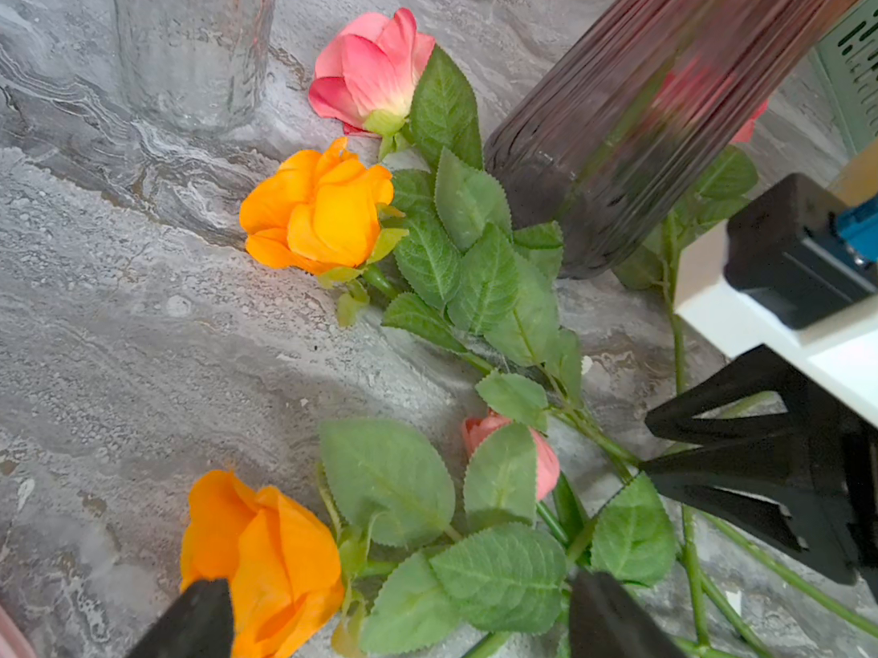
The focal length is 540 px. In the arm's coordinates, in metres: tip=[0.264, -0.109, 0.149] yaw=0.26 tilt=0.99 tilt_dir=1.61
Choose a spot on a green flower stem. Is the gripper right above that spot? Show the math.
Green flower stem: at (481, 652)
Going straight down, the gripper lands at: (314, 592)
Error right in the image ≈ 0.074 m
Error up in the image ≈ -0.020 m
Image right, in the arm's axes = (cos(yaw), sin(yaw)) = (cos(0.26), sin(0.26)) = (0.966, 0.257)
Image up, in the arm's axes = (-sin(yaw), cos(yaw)) = (-0.257, 0.966)
Move = error right × image right + error up × image up = 0.074 × (0.966, 0.257) + (-0.020) × (-0.257, 0.966) = (0.077, 0.000) m
New position = tip + move = (0.264, -0.109) + (0.077, 0.000) = (0.341, -0.109) m
Distance to move = √(0.077² + 0.000²) = 0.077 m
Lined up (within 0.02 m)? 0.077 ≥ 0.02, so no
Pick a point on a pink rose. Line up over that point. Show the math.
Pink rose: at (368, 71)
Going straight down, the gripper lands at: (314, 592)
Error right in the image ≈ 0.014 m
Error up in the image ≈ 0.226 m
Image right, in the arm's axes = (cos(yaw), sin(yaw)) = (cos(0.26), sin(0.26)) = (0.966, 0.257)
Image up, in the arm's axes = (-sin(yaw), cos(yaw)) = (-0.257, 0.966)
Move = error right × image right + error up × image up = 0.014 × (0.966, 0.257) + 0.226 × (-0.257, 0.966) = (-0.045, 0.222) m
New position = tip + move = (0.264, -0.109) + (-0.045, 0.222) = (0.219, 0.113) m
Distance to move = √((-0.045)² + 0.222²) = 0.227 m
Already lined up (within 0.02 m)? 0.227 ≥ 0.02, so no
